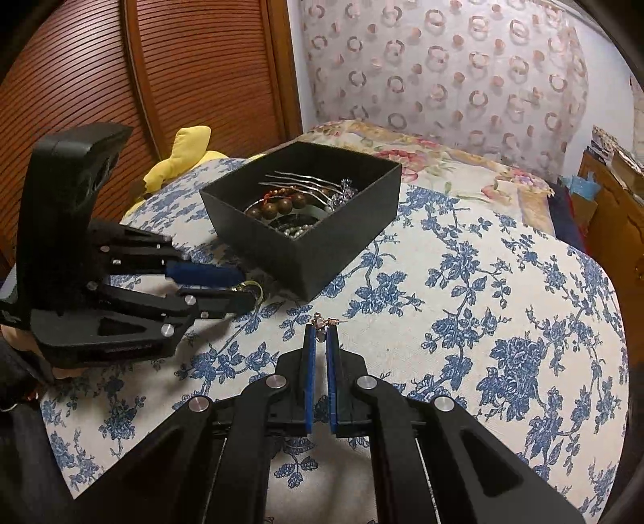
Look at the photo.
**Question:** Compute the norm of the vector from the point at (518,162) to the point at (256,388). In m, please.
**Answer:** About 2.158 m

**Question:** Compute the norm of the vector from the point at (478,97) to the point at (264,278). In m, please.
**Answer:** About 1.986 m

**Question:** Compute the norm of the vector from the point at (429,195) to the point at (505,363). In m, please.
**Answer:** About 0.194 m

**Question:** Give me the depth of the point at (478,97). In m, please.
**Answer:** About 1.175 m

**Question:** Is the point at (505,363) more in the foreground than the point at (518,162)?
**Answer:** Yes

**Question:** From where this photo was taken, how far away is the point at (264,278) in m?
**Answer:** About 0.192 m

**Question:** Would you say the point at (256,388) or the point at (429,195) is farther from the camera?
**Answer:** The point at (429,195)

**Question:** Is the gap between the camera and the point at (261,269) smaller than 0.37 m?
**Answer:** Yes

